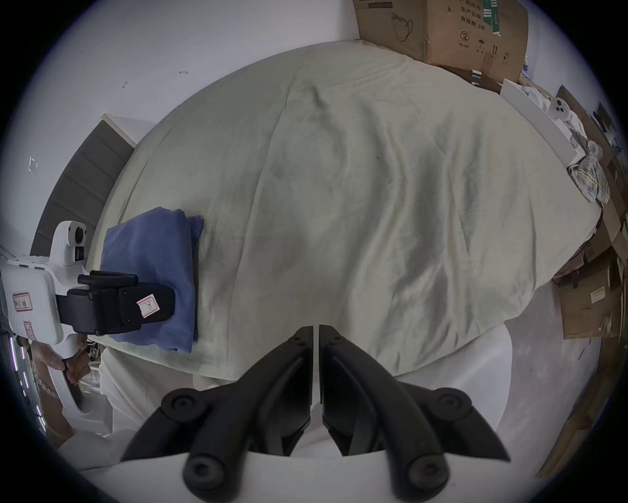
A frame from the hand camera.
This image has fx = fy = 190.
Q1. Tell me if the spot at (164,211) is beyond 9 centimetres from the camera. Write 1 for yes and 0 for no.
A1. 1

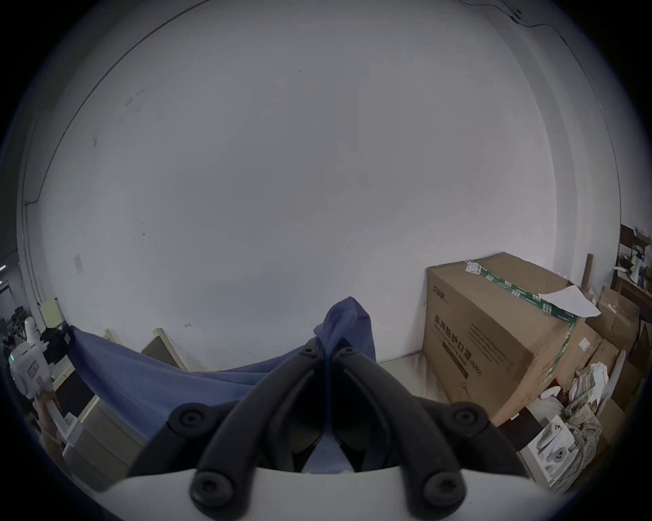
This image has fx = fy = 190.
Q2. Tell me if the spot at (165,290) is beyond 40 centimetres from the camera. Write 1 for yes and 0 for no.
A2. 1

